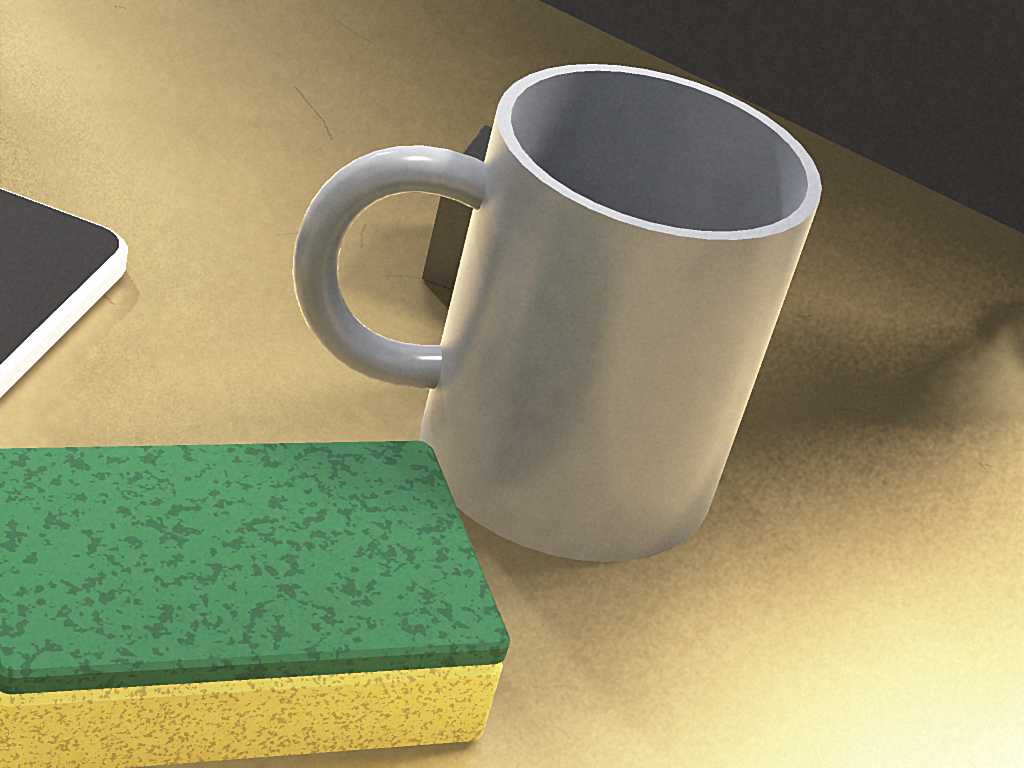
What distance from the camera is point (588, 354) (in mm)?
409

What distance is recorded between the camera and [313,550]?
382 millimetres

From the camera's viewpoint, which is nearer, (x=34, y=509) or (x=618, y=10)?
(x=34, y=509)

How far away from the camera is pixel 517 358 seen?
1.371 feet

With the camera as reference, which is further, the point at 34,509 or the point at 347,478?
the point at 347,478

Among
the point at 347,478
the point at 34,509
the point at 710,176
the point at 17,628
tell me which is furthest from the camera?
the point at 710,176

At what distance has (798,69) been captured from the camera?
2.586 ft

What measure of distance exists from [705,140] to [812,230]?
14.2 centimetres

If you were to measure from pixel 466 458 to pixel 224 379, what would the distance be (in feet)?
0.216

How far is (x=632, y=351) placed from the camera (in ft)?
1.337

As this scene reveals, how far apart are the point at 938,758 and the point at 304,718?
0.450ft

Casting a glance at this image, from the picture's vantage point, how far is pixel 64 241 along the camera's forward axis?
19.00 inches

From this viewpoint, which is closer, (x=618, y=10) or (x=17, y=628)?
(x=17, y=628)

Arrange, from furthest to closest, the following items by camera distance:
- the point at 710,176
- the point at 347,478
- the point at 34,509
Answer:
the point at 710,176 → the point at 347,478 → the point at 34,509

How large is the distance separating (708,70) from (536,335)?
0.422 meters

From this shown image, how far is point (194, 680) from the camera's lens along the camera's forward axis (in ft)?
1.160

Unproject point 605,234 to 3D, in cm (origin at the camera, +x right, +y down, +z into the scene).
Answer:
(1.9, -3.0, 39.4)

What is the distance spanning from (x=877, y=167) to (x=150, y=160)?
233mm

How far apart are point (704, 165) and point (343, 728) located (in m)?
0.160

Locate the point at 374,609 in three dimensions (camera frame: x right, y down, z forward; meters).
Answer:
(-0.026, 0.042, 0.372)

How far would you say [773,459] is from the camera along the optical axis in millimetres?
488

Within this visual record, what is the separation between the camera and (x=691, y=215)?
462 mm

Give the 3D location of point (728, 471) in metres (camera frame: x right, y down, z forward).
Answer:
(0.053, 0.021, 0.480)
